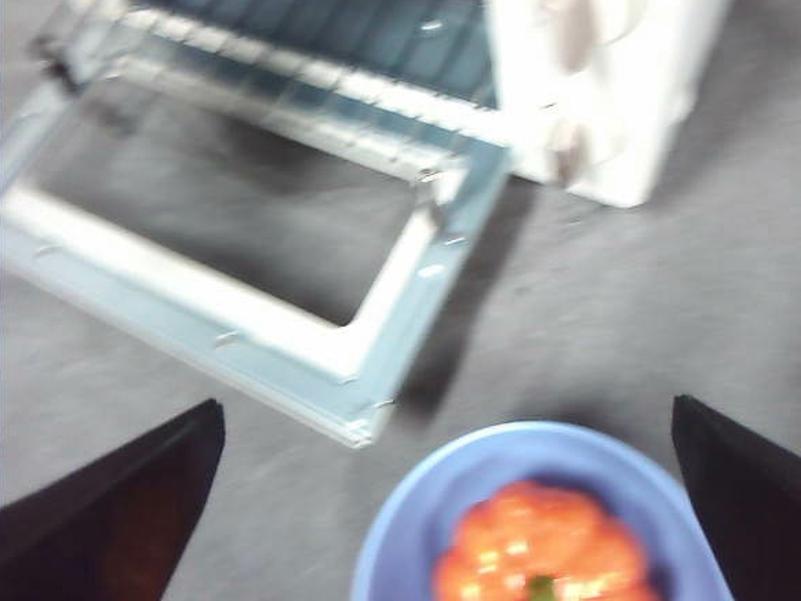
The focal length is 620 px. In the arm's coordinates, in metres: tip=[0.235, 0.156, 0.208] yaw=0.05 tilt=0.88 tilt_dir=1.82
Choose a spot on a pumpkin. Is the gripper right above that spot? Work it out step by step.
Pumpkin: pixel (539, 554)
Spot straight below the gripper: (524, 502)
Gap right in the image ≈ 0.005 m
Gap up in the image ≈ -0.017 m
Image right, in the arm's axes = (cos(yaw), sin(yaw)) = (cos(0.05), sin(0.05)) = (0.999, 0.050)
Image up, in the arm's axes = (-sin(yaw), cos(yaw)) = (-0.050, 0.999)
Move = gap right × image right + gap up × image up = 0.005 × (0.999, 0.050) + (-0.017) × (-0.050, 0.999) = (0.006, -0.017) m
New position = tip + move = (0.235, 0.156) + (0.006, -0.017) = (0.241, 0.139) m
Distance to move = √(0.006² + (-0.017)²) = 0.018 m
Lined up (within 0.02 m)? 0.018 < 0.02, so yes
